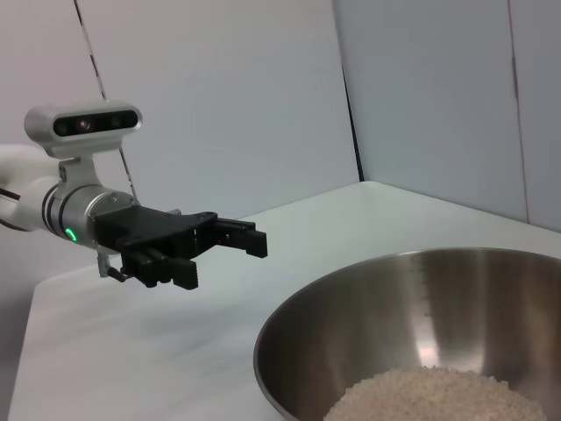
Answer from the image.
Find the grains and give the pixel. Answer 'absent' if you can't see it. x=438, y=399
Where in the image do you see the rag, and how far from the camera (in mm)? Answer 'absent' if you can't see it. absent
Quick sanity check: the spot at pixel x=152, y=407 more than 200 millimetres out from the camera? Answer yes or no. yes
